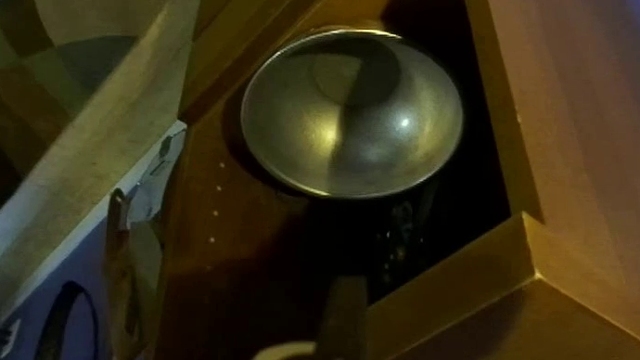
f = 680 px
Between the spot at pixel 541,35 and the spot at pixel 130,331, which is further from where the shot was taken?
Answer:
I think the spot at pixel 130,331.
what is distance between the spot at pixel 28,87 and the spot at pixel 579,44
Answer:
Around 1.83 metres.
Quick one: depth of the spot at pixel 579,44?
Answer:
Estimated at 0.50 metres.
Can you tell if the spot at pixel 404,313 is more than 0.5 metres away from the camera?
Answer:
No
